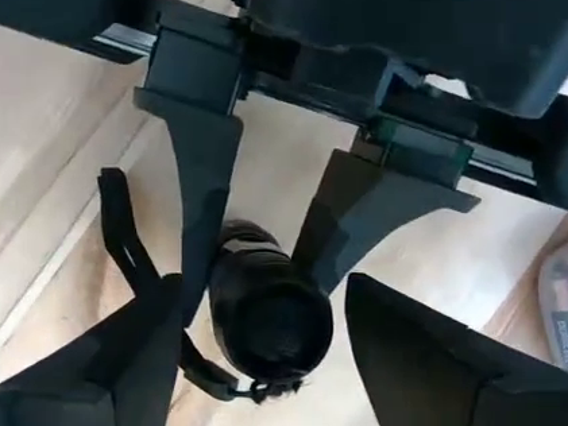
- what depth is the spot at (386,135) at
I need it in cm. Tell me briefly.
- 13.6 cm, roughly.
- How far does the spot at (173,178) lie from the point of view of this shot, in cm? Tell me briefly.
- Depth: 19.8 cm.
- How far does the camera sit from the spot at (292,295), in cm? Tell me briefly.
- Looks like 10.9 cm.
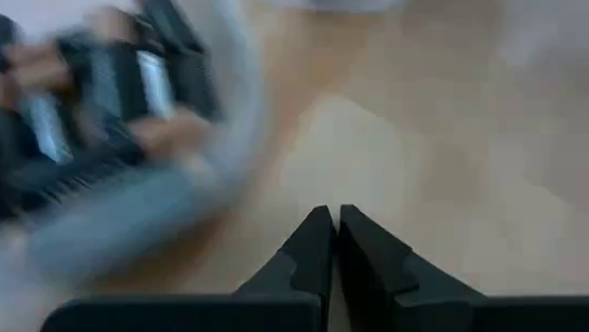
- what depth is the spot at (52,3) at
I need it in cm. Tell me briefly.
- 15.6 cm, roughly.
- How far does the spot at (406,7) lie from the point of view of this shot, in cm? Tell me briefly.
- Depth: 15.3 cm.
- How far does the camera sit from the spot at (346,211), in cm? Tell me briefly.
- Looks like 9.9 cm.
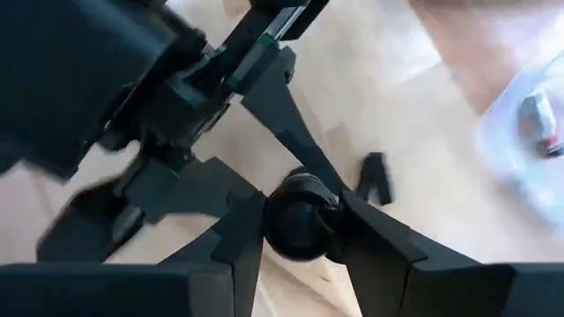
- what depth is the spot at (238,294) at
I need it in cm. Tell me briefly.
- 6.8 cm, roughly.
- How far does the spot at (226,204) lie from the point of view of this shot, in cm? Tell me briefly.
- Depth: 14.3 cm.
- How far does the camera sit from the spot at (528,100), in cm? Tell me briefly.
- Looks like 20.1 cm.
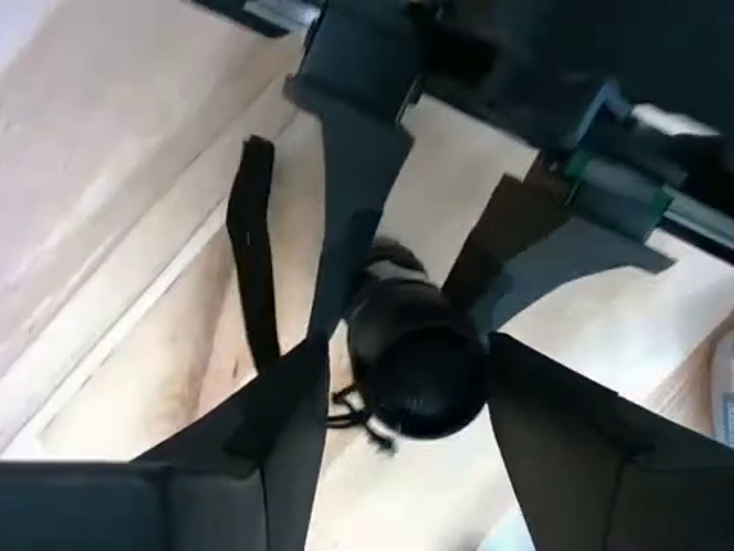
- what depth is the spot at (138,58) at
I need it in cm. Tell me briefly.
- 18.3 cm, roughly.
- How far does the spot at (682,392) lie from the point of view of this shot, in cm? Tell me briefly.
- Depth: 22.4 cm.
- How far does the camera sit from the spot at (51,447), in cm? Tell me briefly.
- Looks like 20.1 cm.
